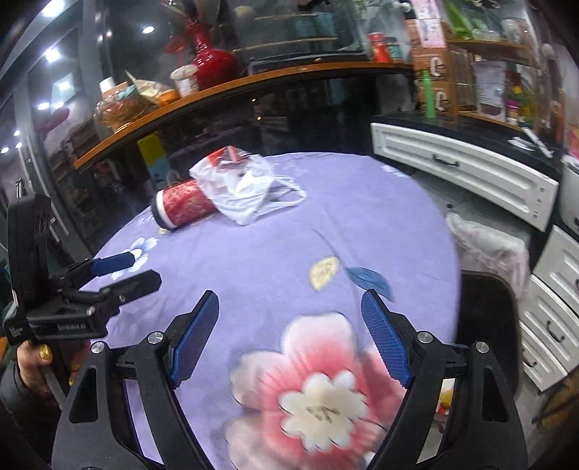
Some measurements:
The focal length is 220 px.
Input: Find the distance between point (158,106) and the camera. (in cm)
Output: 61.1 cm.
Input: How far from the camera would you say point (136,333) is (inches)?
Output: 8.3 in.
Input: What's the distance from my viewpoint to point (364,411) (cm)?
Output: 11.2 cm.
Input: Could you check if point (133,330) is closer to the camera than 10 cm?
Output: No.
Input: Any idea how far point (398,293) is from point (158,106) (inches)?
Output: 35.1 in.
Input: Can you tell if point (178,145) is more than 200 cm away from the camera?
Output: No.
